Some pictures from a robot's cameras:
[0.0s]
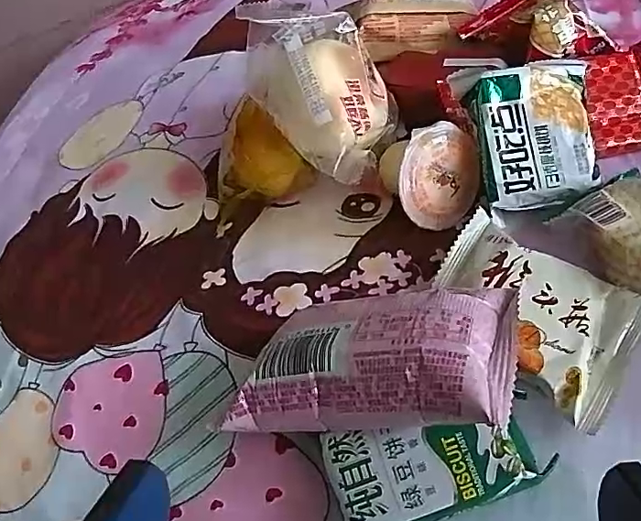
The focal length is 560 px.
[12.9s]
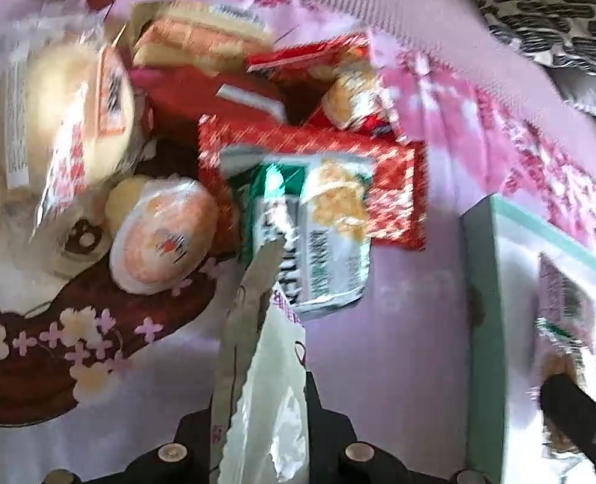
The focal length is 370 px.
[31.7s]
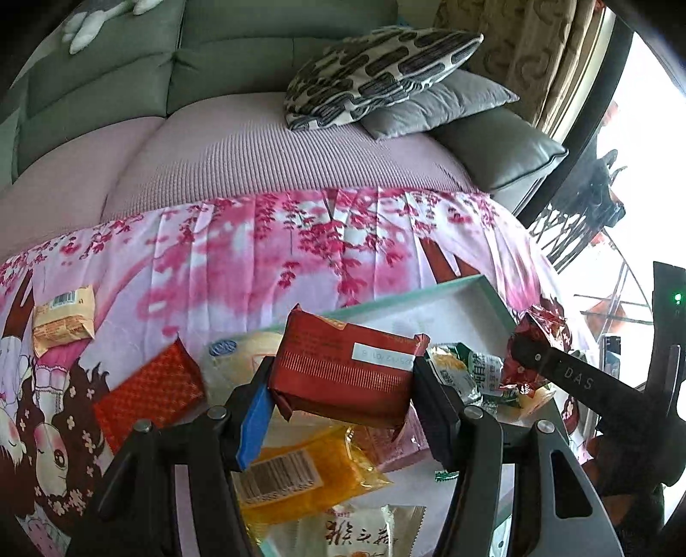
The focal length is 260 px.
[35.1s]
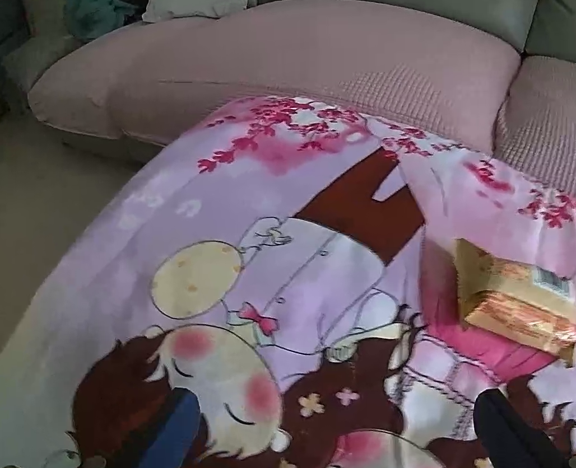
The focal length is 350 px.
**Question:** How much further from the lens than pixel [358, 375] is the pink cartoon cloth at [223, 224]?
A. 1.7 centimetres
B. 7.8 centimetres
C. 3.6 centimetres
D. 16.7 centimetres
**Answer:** B

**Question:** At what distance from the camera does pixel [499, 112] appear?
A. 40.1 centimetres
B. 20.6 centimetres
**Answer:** A

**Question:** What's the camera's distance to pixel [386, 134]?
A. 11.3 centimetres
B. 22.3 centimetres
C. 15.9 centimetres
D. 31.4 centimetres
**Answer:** D

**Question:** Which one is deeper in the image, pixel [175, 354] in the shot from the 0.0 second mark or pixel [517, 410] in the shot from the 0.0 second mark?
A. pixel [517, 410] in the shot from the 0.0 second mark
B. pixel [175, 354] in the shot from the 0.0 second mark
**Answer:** B

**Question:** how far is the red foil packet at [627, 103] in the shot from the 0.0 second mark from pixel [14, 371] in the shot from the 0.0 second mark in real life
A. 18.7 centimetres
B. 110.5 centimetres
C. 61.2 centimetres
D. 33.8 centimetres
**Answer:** D

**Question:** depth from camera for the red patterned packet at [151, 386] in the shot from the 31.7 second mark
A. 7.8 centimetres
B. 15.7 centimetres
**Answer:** B

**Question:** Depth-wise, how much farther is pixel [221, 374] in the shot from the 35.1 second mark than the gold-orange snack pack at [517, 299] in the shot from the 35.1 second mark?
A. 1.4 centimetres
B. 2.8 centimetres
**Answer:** B

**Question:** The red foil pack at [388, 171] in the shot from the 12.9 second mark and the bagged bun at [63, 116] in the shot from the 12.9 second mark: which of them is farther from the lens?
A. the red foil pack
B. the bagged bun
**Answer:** A

